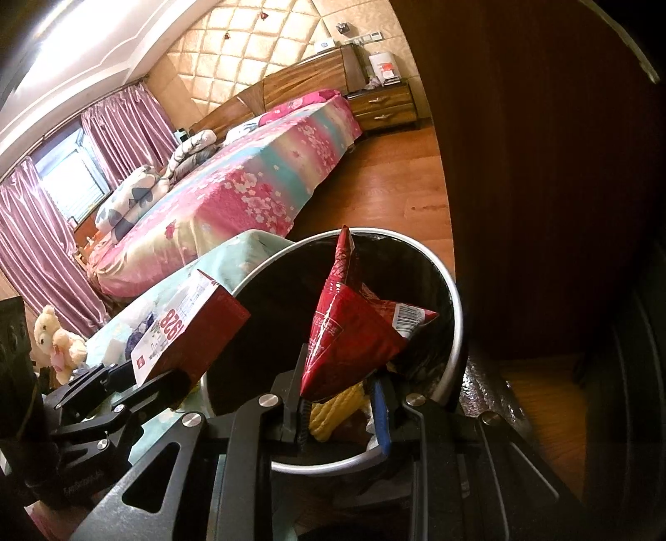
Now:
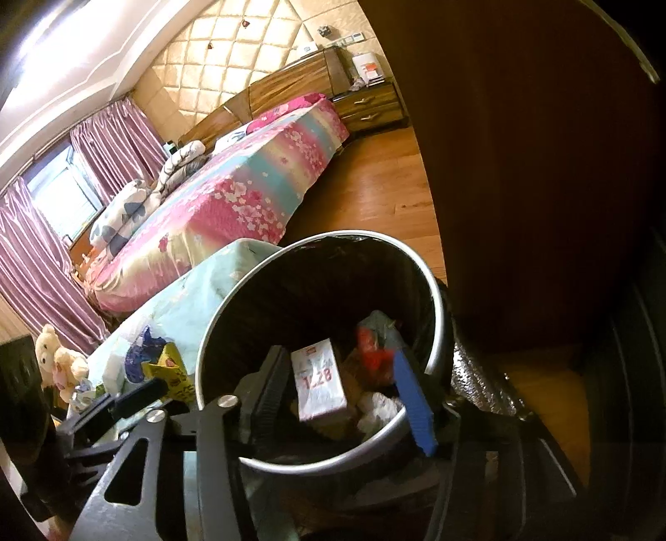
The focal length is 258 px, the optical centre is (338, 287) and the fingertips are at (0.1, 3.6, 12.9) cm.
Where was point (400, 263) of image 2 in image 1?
[418, 264]
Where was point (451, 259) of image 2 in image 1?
[461, 263]
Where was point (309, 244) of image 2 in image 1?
[324, 240]
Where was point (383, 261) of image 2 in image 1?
[402, 261]
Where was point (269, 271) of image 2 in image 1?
[283, 264]
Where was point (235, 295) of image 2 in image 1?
[245, 287]
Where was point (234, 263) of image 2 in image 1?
[244, 254]
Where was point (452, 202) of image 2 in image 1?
[466, 205]
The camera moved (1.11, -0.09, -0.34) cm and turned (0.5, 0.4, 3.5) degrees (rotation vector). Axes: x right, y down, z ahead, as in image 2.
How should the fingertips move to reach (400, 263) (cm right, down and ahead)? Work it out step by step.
Match in image 1: (418, 264)
Lens distortion: too large to triangulate
Depth ≈ 17.7 cm
Right of the camera = (x − centre x) × depth / focal length = (400 − 338) × 17.7 / 258 = 4.3 cm
Down from the camera = (y − centre y) × depth / focal length = (263 − 287) × 17.7 / 258 = -1.6 cm
From the fingertips = (right, down, depth) − fingertips = (4.3, -1.6, 17.7) − (0.1, 3.6, 12.9) = (4.2, -5.2, 4.8) cm
Between the fingers? no
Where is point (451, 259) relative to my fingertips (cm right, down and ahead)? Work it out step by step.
Match in image 1: (461, 263)
Lens distortion: small
With the camera's turn undone = (461, 263) rotated by (-0.5, -0.4, -3.5) degrees = (457, 258)
Shift in x = 457 − 451 = 6 px, too small to triangulate
Depth ≈ 31.0 cm
Right of the camera ≈ 14.6 cm
Down from the camera ≈ -3.6 cm
From the fingertips = (right, down, depth) − fingertips = (14.6, -3.6, 31.0) − (0.1, 3.6, 12.9) = (14.5, -7.2, 18.1) cm
Between the fingers? no
